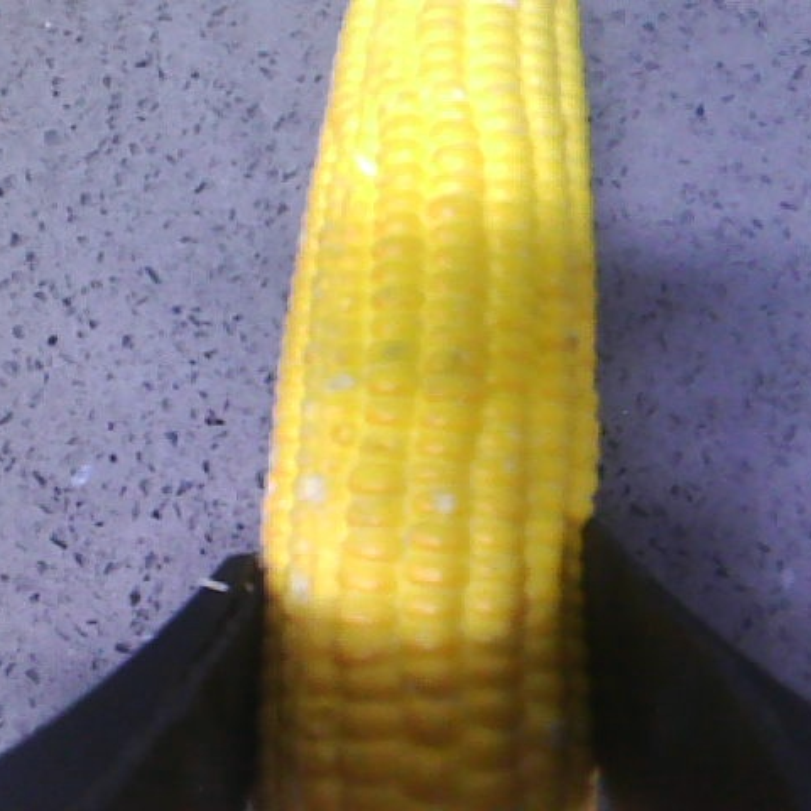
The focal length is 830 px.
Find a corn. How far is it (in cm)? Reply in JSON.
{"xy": [433, 465], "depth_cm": 10.4}
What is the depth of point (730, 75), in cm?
17.6
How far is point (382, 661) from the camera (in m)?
0.099
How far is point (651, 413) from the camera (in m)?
0.159
